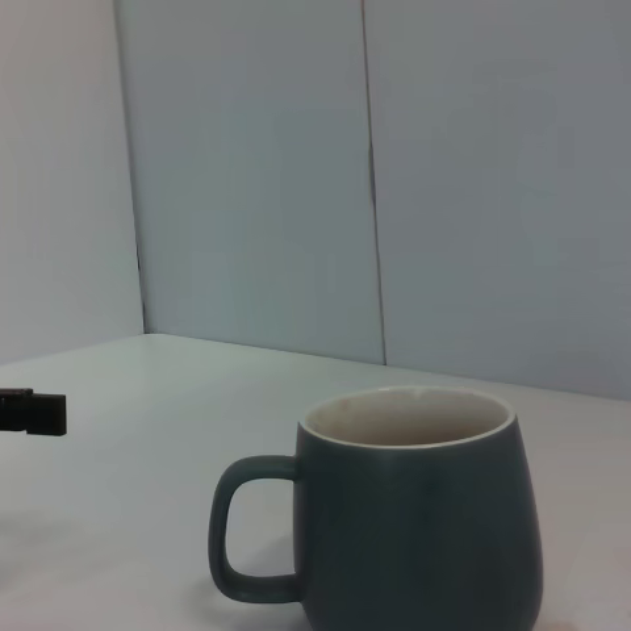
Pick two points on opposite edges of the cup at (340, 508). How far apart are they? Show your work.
Physical span ≈ 11.8 cm
Endpoints: (212, 508), (535, 508)
Span in pixels = 535 − 212 = 323 px
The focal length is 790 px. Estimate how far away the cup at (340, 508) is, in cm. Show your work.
Depth = focal length × physical span ÷ span in pixels = 790 × 11.8 ÷ 323 = 28.9 cm
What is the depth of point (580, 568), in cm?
35.3
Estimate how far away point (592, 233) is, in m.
0.560
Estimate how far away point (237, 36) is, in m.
0.781
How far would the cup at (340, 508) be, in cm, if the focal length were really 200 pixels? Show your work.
Depth = focal length × physical span ÷ span in pixels = 200 × 11.8 ÷ 323 = 7.3 cm
